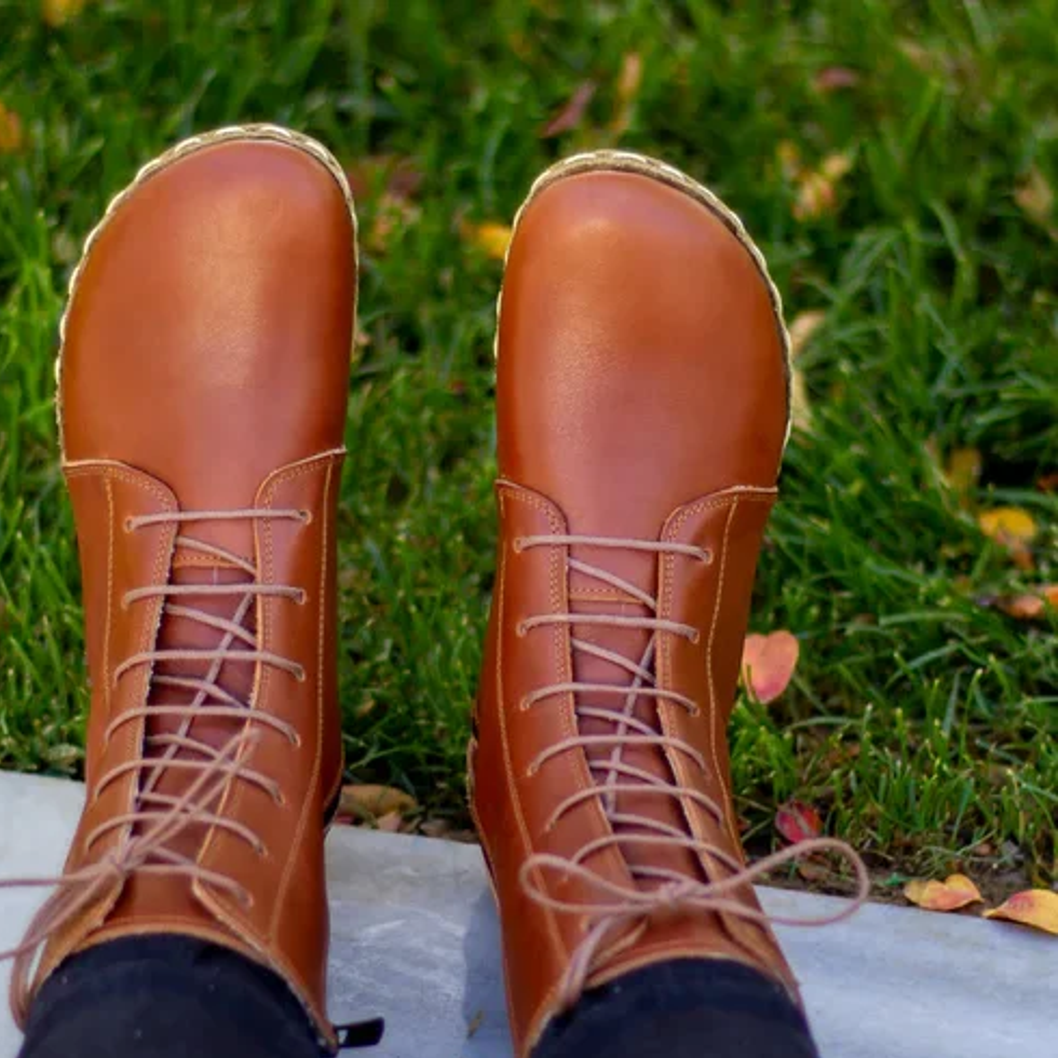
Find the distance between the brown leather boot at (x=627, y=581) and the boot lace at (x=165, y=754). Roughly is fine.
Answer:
17 centimetres
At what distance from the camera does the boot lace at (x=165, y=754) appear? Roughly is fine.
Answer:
65 centimetres
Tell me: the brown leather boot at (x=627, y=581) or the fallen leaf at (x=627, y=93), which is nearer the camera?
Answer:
the brown leather boot
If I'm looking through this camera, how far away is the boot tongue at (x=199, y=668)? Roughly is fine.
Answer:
68 centimetres
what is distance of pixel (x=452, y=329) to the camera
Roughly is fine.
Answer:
84 centimetres
